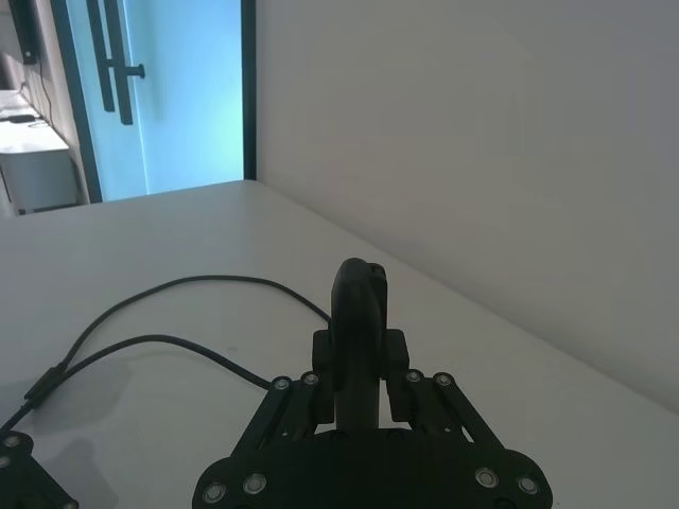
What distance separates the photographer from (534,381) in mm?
349

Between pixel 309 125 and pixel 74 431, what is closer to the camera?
pixel 74 431

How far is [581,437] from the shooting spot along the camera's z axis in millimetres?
299

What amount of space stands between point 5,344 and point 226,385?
0.585ft

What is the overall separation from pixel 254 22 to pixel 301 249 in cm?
39.3

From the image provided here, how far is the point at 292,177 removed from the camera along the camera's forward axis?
26.89 inches

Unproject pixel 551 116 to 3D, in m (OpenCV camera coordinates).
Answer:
(0.185, -0.122, 0.365)

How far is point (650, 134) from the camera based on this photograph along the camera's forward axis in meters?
0.314

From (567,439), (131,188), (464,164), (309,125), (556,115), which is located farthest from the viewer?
(131,188)

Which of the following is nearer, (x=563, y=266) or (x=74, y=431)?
(x=74, y=431)

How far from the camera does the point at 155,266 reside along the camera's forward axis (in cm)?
44.5

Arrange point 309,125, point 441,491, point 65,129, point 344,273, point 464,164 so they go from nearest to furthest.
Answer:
point 441,491 < point 344,273 < point 464,164 < point 309,125 < point 65,129

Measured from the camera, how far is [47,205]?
1.868 metres

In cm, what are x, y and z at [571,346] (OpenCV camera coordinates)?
(22.3, 8.9, 40.2)

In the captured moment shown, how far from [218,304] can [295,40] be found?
40.9 centimetres

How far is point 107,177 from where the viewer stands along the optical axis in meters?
1.694

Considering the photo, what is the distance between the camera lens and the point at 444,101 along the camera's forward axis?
442 millimetres

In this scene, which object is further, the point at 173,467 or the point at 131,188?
the point at 131,188

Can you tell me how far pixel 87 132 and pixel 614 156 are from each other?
1.937 m

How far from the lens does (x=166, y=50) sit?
3.215 feet

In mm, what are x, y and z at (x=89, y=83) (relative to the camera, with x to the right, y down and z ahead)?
(-961, -655, 1575)

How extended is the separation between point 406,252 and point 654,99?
29.4 cm

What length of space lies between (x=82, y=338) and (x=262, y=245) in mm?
230
